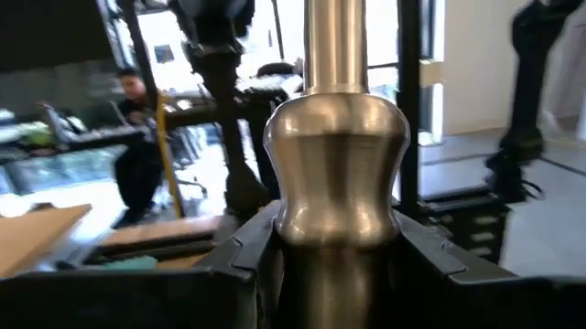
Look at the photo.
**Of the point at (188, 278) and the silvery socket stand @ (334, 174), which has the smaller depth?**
point at (188, 278)

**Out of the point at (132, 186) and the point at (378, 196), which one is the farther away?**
point at (132, 186)

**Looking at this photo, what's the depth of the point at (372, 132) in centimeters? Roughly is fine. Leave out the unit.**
7

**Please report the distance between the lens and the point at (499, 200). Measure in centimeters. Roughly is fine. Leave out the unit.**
70

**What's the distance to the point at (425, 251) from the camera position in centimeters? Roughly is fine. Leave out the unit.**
7

